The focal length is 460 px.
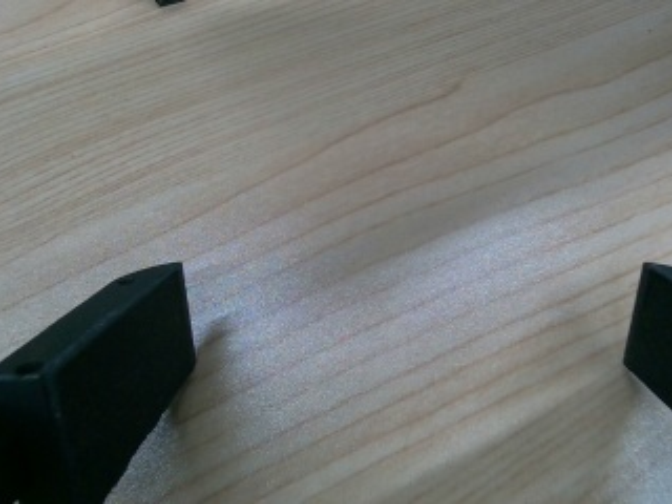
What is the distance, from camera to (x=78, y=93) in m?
0.170

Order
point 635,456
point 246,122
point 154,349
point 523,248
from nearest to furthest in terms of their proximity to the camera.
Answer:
point 154,349, point 635,456, point 523,248, point 246,122

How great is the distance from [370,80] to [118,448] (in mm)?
143

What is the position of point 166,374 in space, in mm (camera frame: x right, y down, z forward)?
(-32, 23, 88)

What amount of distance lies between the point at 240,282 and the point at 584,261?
10.4 cm

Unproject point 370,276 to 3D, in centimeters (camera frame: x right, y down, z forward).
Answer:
(1.1, 0.7, 13.5)

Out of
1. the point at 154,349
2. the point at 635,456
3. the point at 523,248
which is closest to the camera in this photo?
the point at 154,349

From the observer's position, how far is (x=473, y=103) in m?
0.164

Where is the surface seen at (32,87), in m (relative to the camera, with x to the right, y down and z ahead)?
(-0.110, -0.060, 0.172)

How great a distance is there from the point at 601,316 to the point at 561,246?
0.024m

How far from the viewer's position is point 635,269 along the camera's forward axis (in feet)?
0.439

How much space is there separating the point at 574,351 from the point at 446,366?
3.7cm

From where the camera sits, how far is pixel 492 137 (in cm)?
15.7

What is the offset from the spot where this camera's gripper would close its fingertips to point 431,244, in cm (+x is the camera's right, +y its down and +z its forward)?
(1.3, -1.0, 2.7)

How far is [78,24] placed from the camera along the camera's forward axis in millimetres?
187

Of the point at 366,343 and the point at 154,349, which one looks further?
the point at 366,343

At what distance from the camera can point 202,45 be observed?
0.180 metres

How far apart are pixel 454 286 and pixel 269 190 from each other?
2.61 inches

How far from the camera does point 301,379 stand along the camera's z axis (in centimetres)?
12.3

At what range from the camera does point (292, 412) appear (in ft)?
0.390

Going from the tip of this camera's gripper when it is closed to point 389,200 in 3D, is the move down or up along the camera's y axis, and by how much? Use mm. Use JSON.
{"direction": "up", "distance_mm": 24}

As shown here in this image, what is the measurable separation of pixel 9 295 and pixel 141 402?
0.274 ft

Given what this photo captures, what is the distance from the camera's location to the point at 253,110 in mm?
165

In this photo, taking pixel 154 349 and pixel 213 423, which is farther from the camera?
pixel 213 423

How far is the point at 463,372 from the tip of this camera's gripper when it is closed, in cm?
3.2

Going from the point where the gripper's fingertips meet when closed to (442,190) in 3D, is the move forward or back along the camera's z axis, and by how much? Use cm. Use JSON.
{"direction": "forward", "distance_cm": 3.5}

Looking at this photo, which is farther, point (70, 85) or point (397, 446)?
point (70, 85)
